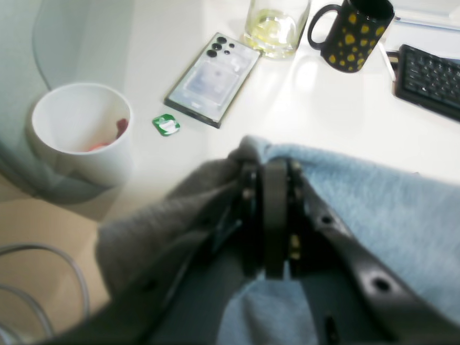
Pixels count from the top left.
### Is it false that the black dotted mug is closer to the camera than the white cup?
yes

### Suppose the image is rotated 180 degrees. Which of the white cup or the black dotted mug would end up nearer the top edge?
the white cup

### If the white cup were put where the black dotted mug is and the black dotted mug where the white cup is, would the black dotted mug be moving toward the camera?
yes

### Tearing strips off a print of this image starting at its bottom, which of the phone or the white cup is torn away first?
the white cup

### An arm moving in from the image's right side grabs the first object it reaches horizontally. Which is it, the white cup or the black dotted mug?
the black dotted mug

